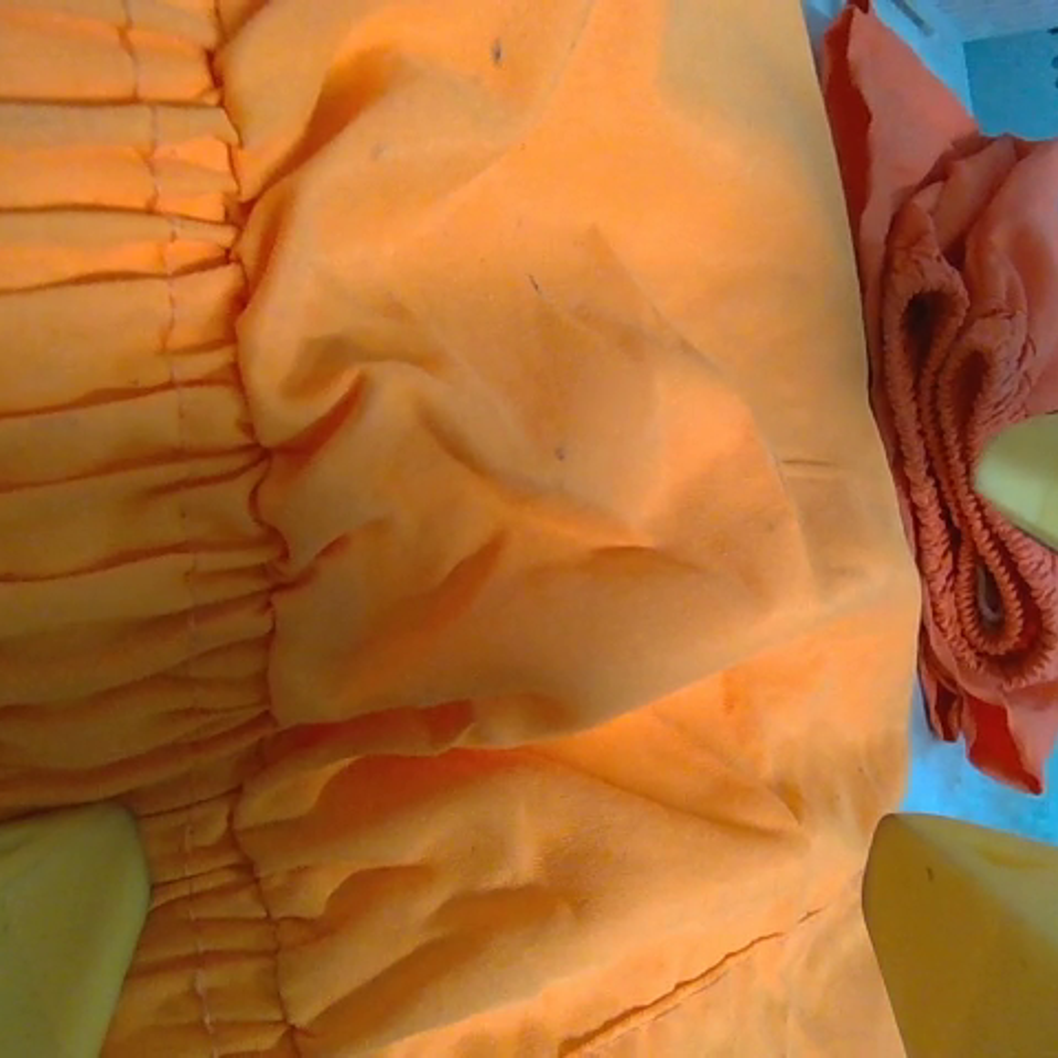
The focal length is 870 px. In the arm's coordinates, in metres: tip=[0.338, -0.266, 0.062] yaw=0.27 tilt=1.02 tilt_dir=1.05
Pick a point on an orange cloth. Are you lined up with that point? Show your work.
Orange cloth: pixel (342, 457)
Spot straight below the gripper: (414, 839)
Offset right in the image ≈ -0.015 m
Offset up in the image ≈ 0.043 m
Image right, in the arm's axes = (cos(yaw), sin(yaw)) = (cos(0.27), sin(0.27)) = (0.964, 0.267)
Image up, in the arm's axes = (-sin(yaw), cos(yaw)) = (-0.267, 0.964)
Move = offset right · image right + offset up · image up = -0.015 · (0.964, 0.267) + 0.043 · (-0.267, 0.964) = (-0.026, 0.037) m
Target = tip + move = (0.338, -0.266) + (-0.026, 0.037) = (0.312, -0.229) m
Length of the move = √((-0.026)² + 0.037²) = 0.045 m
Lined up (within 0.02 m)? 0.045 ≥ 0.02, so no
